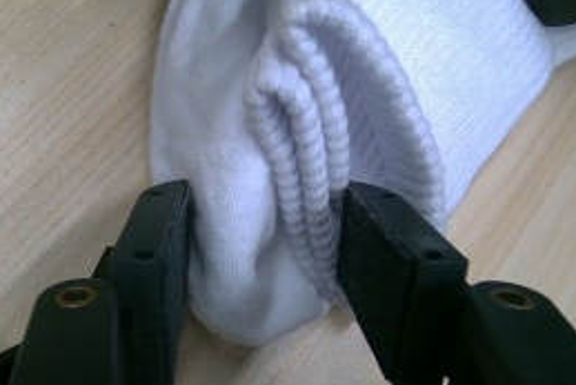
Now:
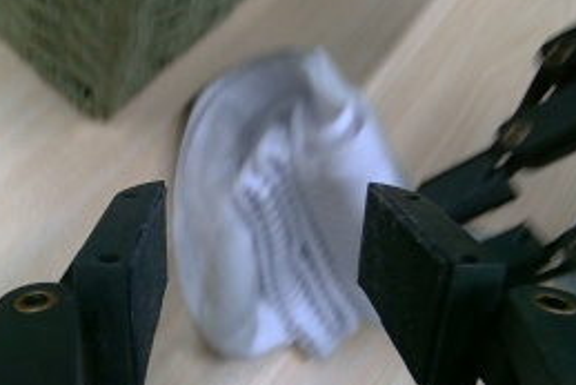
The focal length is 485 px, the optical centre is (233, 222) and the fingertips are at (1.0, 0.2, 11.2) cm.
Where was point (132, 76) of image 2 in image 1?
out of view
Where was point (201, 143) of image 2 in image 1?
[191, 25]
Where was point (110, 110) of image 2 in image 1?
out of view
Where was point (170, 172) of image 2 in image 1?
[148, 63]
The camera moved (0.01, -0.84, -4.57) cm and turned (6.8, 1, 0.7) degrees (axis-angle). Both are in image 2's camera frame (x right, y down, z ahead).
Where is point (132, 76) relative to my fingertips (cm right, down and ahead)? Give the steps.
Match in image 1: out of view, so can't triangulate
Depth ≈ 15.4 cm
Right of the camera = (x - centre x) * depth / focal length = (132 - 233) * 15.4 / 485 = -3.2 cm
Down from the camera = (y - centre y) * depth / focal length = (76 - 222) * 15.4 / 485 = -4.6 cm
From the fingertips = (right, down, depth) - fingertips = (-3.2, -4.6, 15.4) - (1.0, 0.2, 11.2) = (-4.2, -4.8, 4.2) cm
Between the fingers? no
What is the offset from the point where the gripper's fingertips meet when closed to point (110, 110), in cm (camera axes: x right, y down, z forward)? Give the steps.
Match in image 1: out of view, so can't triangulate
Depth ≈ 16.0 cm
Right of the camera = (x - centre x) * depth / focal length = (110 - 233) * 16.0 / 485 = -4.1 cm
Down from the camera = (y - centre y) * depth / focal length = (110 - 222) * 16.0 / 485 = -3.7 cm
From the fingertips = (right, down, depth) - fingertips = (-4.1, -3.7, 16.0) - (1.0, 0.2, 11.2) = (-5.1, -3.9, 4.8) cm
Between the fingers? no
